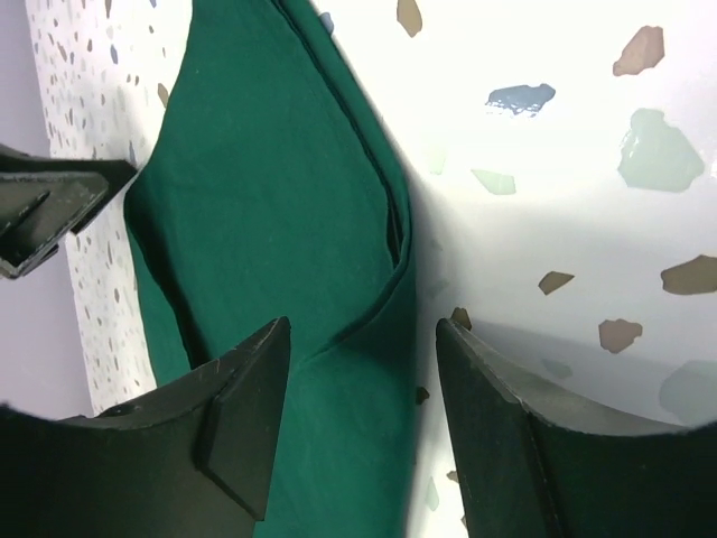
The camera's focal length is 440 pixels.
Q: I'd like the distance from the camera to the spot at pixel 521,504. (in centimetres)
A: 7 centimetres
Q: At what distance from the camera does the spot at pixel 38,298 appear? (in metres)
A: 0.64 metres
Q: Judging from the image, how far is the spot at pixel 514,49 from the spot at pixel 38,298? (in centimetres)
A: 75 centimetres
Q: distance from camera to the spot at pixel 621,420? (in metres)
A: 0.07 metres
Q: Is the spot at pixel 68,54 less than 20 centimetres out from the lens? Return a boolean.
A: false
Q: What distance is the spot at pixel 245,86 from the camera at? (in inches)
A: 8 inches
